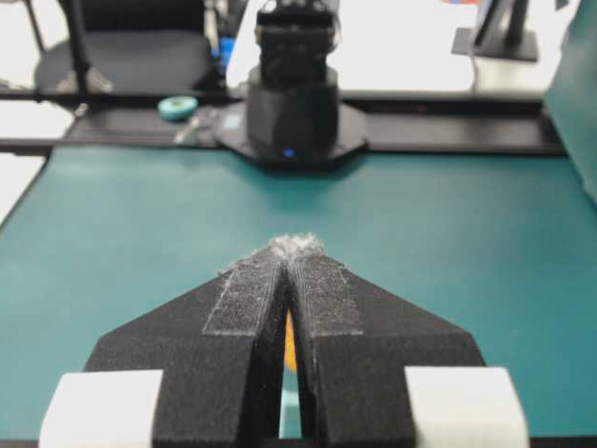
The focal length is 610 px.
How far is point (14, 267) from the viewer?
0.60m

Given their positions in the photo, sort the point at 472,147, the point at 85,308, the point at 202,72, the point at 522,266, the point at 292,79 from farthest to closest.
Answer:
the point at 202,72
the point at 472,147
the point at 292,79
the point at 522,266
the point at 85,308

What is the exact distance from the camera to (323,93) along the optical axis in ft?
2.39

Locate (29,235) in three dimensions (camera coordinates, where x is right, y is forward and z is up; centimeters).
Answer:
(-28.6, 65.0, -1.3)

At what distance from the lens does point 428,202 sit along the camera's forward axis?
2.363 ft

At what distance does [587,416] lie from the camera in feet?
1.52

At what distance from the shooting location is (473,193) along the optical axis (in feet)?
2.44

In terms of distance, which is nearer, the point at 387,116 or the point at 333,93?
the point at 333,93

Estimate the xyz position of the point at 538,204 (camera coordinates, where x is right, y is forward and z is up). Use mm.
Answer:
(284, 727, 23)

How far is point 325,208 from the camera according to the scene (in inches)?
27.75

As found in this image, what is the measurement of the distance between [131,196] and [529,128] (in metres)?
0.54

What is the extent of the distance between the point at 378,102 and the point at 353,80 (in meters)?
0.25

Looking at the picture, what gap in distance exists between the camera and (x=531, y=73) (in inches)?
47.07

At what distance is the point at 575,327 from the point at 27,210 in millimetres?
583

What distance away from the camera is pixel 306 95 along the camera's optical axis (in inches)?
28.30

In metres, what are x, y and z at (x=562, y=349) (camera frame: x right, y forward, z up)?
(0.226, 0.526, -0.107)

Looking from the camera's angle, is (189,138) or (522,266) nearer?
(522,266)

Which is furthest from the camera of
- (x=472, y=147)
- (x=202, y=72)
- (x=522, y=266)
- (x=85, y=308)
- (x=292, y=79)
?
(x=202, y=72)

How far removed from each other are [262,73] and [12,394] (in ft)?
1.44

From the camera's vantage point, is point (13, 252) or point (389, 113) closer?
point (13, 252)

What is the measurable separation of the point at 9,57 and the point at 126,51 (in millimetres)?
861

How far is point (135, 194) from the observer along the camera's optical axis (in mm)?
725

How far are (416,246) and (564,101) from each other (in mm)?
307
